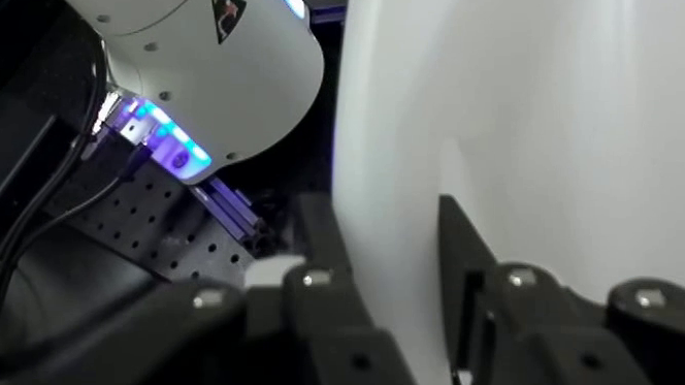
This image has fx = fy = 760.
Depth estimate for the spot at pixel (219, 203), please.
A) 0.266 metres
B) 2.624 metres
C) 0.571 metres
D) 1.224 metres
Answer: C
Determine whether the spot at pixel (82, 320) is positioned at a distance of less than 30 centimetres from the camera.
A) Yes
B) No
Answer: B
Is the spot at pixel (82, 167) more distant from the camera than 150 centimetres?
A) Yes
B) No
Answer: B
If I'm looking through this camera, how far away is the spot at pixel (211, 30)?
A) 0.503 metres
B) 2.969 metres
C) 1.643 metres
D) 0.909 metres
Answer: A
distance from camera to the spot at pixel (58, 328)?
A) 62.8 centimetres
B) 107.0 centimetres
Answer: A
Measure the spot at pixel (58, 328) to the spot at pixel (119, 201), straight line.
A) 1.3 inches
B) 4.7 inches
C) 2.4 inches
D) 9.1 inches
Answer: B
